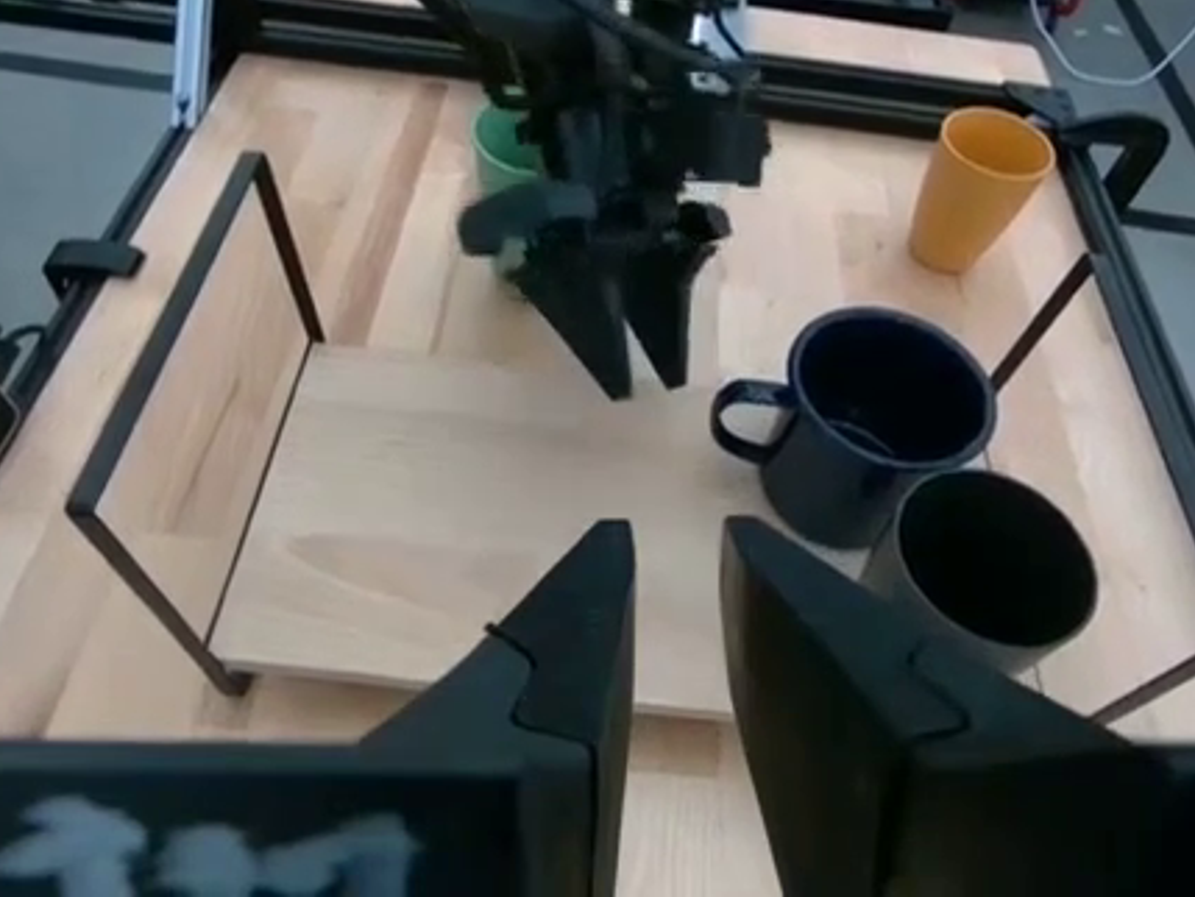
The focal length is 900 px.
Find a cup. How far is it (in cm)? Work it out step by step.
Position in the image: (993, 160)
Opposite edges: (954, 270), (1009, 112)
Span in pixels = √((1009 - 954)² + (270 - 112)²) = 167 px
Real span ≈ 11.6 cm
Depth = focal length · real span / span in pixels = 900 · 11.6 / 167 = 62.5 cm
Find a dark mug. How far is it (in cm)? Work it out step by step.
Position in the image: (881, 399)
Opposite edges: (765, 491), (952, 337)
Span in pixels = √((952 - 765)² + (491 - 337)²) = 242 px
Real span ≈ 12.4 cm
Depth = focal length · real span / span in pixels = 900 · 12.4 / 242 = 46.1 cm
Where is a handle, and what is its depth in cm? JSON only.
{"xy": [745, 394], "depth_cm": 45.5}
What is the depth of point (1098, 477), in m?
0.578
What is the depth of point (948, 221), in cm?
65.0
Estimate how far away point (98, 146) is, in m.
1.962
